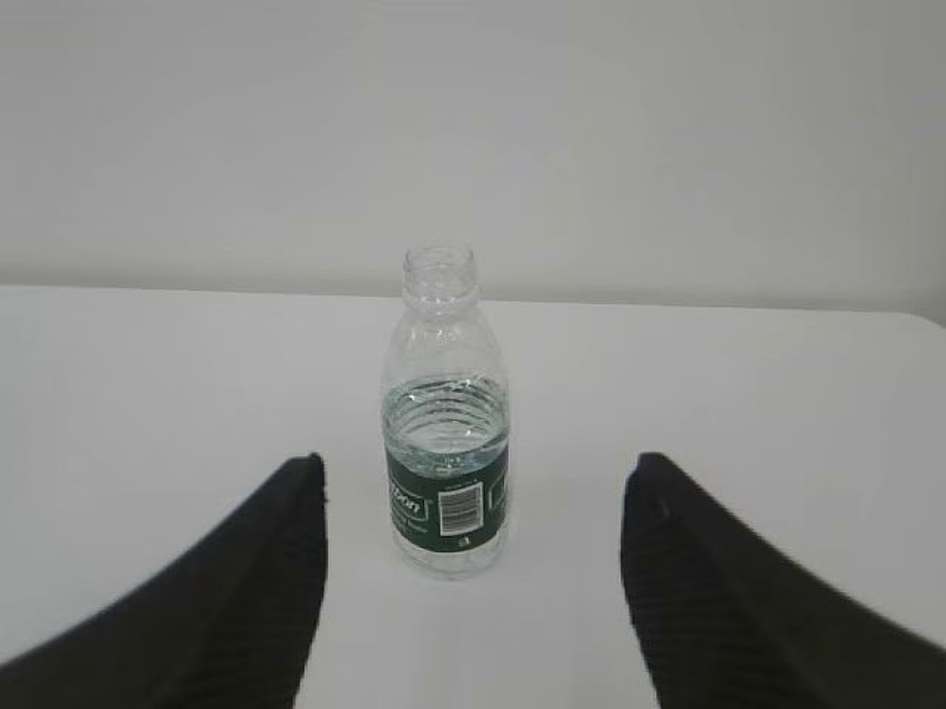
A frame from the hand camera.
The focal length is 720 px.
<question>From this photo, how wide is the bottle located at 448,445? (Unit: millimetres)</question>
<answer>59</answer>
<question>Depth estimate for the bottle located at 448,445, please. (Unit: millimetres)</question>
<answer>324</answer>
